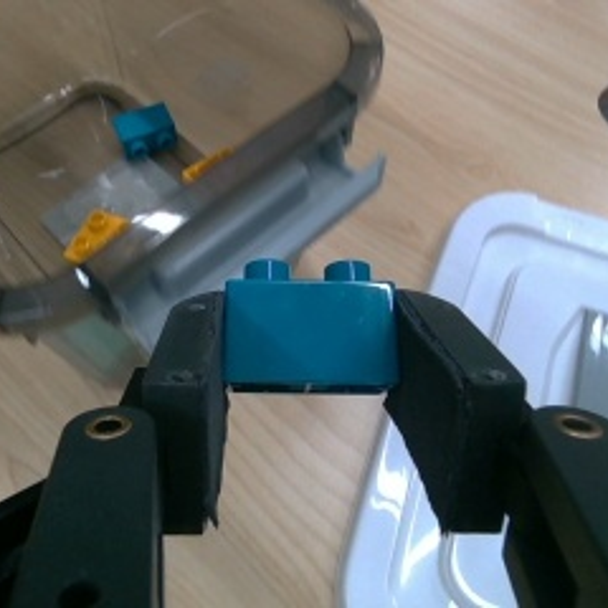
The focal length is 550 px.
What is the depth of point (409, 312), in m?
0.092
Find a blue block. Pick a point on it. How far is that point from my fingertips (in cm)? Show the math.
Where the fingertips would meet: pixel (308, 336), depth ≈ 11.2 cm
Blue block: pixel (307, 328), depth ≈ 9.6 cm
Ahead = object depth - fingertip depth = 9.6 - 11.2 = -1.6 cm
Right of the fingertips ≈ -0.1 cm
Down from the fingertips ≈ -0.2 cm
Distance = √(ahead² + right² + down²) = √((-1.6)² + (-0.1)² + (-0.2)²) = 1.6 cm
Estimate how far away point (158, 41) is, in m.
0.305
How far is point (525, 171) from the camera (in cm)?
31.1
